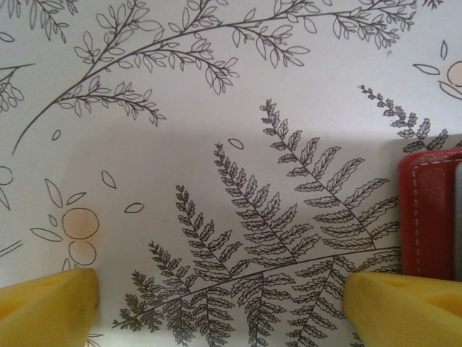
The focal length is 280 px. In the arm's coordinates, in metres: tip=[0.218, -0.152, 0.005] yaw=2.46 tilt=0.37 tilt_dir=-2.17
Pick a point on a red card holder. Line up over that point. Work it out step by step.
Red card holder: at (427, 173)
Where the gripper would land: (238, 277)
Error right in the picture ~ 0.053 m
Error up in the picture ~ 0.035 m
Picture right, in the arm's axes = (cos(yaw), sin(yaw)) = (cos(2.46), sin(2.46)) = (-0.777, 0.630)
Picture up, in the arm's axes = (-sin(yaw), cos(yaw)) = (-0.630, -0.777)
Move = error right * picture right + error up * picture up = 0.053 * (-0.777, 0.630) + 0.035 * (-0.630, -0.777) = (-0.063, 0.006) m
Target = tip + move = (0.218, -0.152) + (-0.063, 0.006) = (0.155, -0.146) m
Distance to move = sqrt((-0.063)**2 + 0.006**2) = 0.063 m
Already lined up (within 0.02 m)? 0.063 >= 0.02, so no
